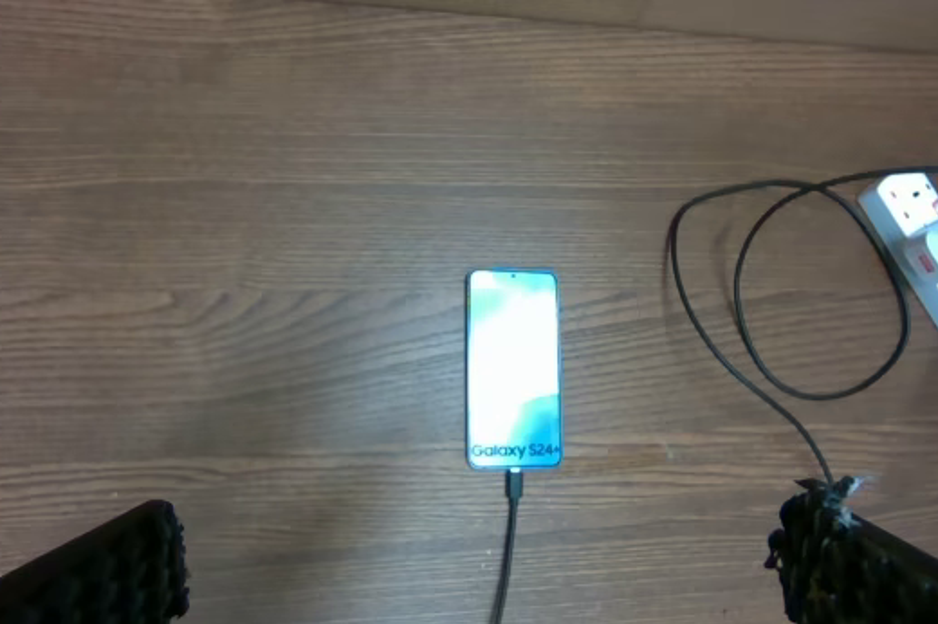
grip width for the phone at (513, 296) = 7.5cm
